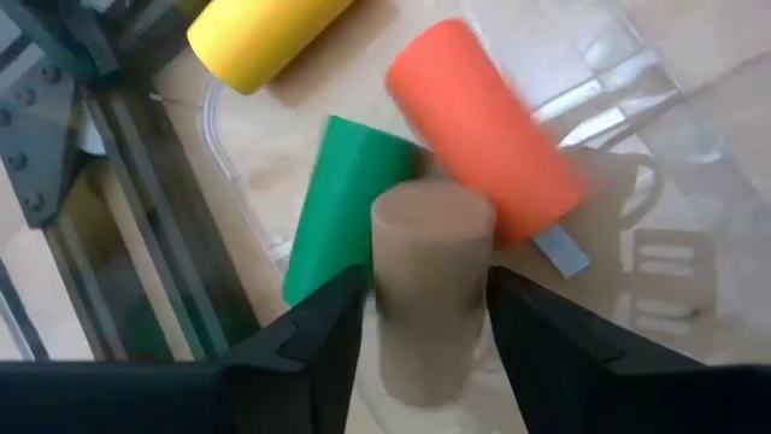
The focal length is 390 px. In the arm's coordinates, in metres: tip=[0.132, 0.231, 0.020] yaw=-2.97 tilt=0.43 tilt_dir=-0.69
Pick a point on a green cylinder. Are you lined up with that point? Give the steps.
Green cylinder: at (368, 158)
Spot straight below the gripper: (439, 274)
Gap right in the image ≈ -0.014 m
Gap up in the image ≈ 0.037 m
Image right, in the arm's axes = (cos(yaw), sin(yaw)) = (cos(-2.97), sin(-2.97)) = (-0.985, -0.171)
Image up, in the arm's axes = (-sin(yaw), cos(yaw)) = (0.171, -0.985)
Move = gap right * image right + gap up * image up = -0.014 * (-0.985, -0.171) + 0.037 * (0.171, -0.985) = (0.020, -0.034) m
Target = tip + move = (0.132, 0.231) + (0.020, -0.034) = (0.152, 0.197) m
Distance to move = sqrt(0.020^2 + (-0.034)^2) = 0.039 m
Lined up (within 0.02 m)? 0.039 >= 0.02, so no
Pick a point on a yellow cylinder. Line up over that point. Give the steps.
Yellow cylinder: at (247, 34)
Spot straight below the gripper: (439, 274)
Gap right in the image ≈ -0.056 m
Gap up in the image ≈ 0.078 m
Image right, in the arm's axes = (cos(yaw), sin(yaw)) = (cos(-2.97), sin(-2.97)) = (-0.985, -0.171)
Image up, in the arm's axes = (-sin(yaw), cos(yaw)) = (0.171, -0.985)
Move = gap right * image right + gap up * image up = -0.056 * (-0.985, -0.171) + 0.078 * (0.171, -0.985) = (0.068, -0.067) m
Target = tip + move = (0.132, 0.231) + (0.068, -0.067) = (0.200, 0.164) m
Distance to move = sqrt(0.068^2 + (-0.067)^2) = 0.095 m
Lined up to begin with (within 0.02 m)? 0.095 >= 0.02, so no
